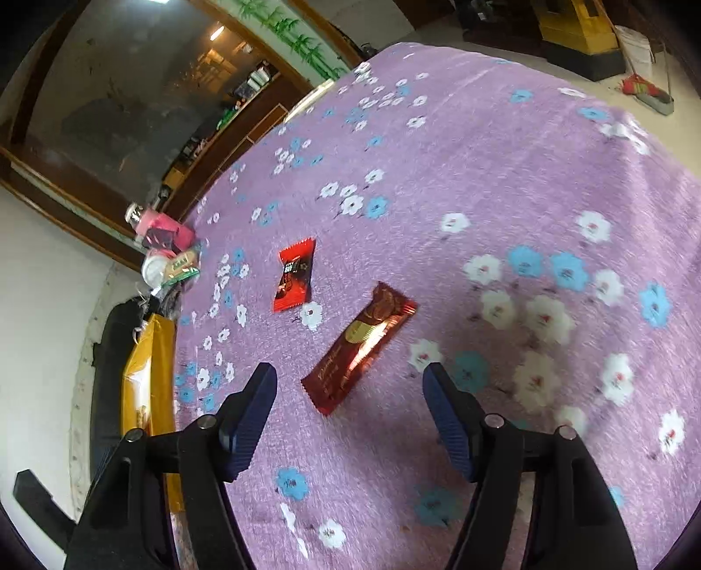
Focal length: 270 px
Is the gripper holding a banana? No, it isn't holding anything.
how big is the long dark red bar at (361, 346) lengthwise
Tell me briefly. My estimate is 8.9 centimeters.
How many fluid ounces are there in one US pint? 16 US fluid ounces
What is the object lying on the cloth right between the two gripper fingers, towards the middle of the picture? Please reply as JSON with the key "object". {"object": "long snack bar in a shiny dark red wrapper"}
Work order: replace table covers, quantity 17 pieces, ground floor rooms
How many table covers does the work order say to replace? The work order says to replace 17 table covers.
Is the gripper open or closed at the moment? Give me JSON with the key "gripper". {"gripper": "open"}
